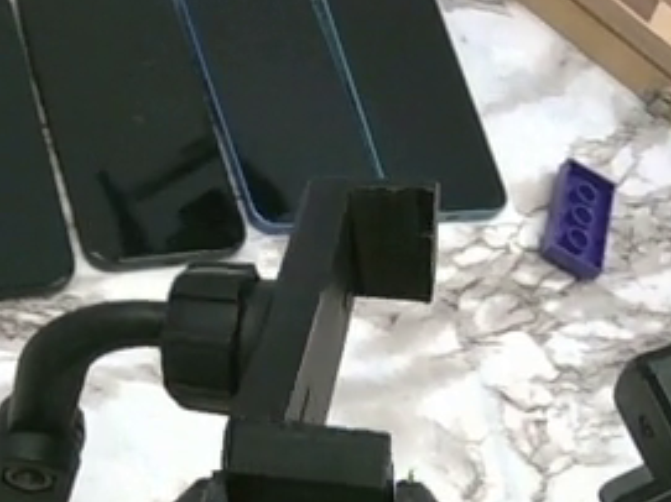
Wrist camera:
Please estimate how far the phone stand near x=298, y=335 lies from the surface at x=407, y=137.
Answer: 336 mm.
How far from the camera would you say the surface at x=493, y=433 is?
Answer: 434 mm.
Quick sanity check: the surface at x=536, y=295 more than 300 mm out from the camera? Reply YES or NO.
Answer: YES.
